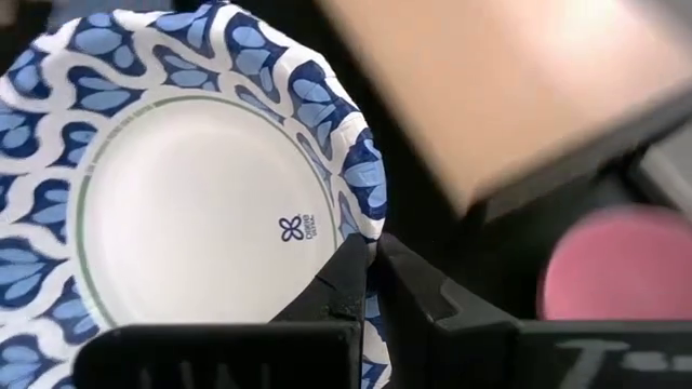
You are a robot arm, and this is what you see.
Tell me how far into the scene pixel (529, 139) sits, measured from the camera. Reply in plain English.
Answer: The distance between the lens and pixel (529, 139) is 23 cm.
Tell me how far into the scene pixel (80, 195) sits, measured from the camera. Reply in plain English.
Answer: The distance between the lens and pixel (80, 195) is 14 cm.
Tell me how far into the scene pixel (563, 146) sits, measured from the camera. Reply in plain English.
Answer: The distance between the lens and pixel (563, 146) is 22 cm.
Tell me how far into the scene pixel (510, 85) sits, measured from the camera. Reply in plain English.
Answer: The distance between the lens and pixel (510, 85) is 24 cm.
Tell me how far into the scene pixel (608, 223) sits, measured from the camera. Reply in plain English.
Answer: The distance between the lens and pixel (608, 223) is 28 cm.
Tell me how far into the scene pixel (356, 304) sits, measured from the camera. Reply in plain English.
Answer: The distance between the lens and pixel (356, 304) is 6 cm.
